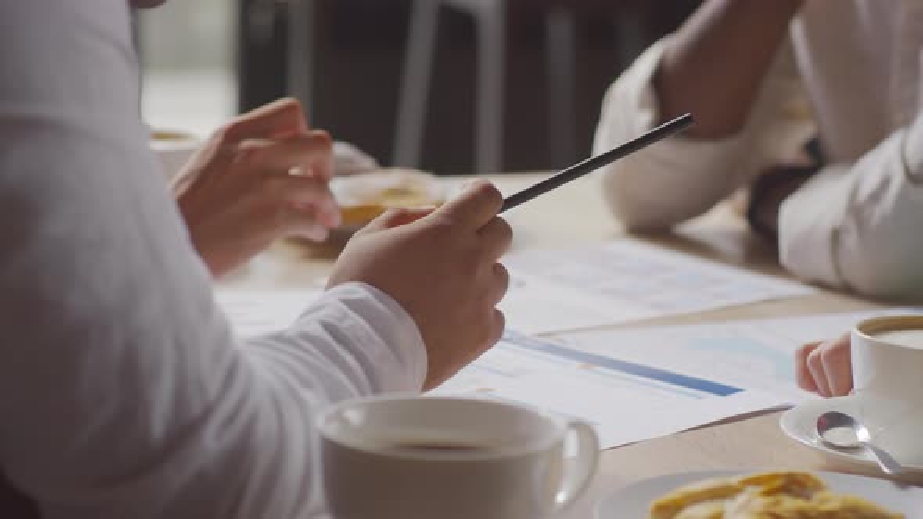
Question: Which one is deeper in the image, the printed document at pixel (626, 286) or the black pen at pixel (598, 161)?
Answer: The printed document

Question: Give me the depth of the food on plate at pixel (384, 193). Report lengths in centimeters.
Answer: About 143 centimeters

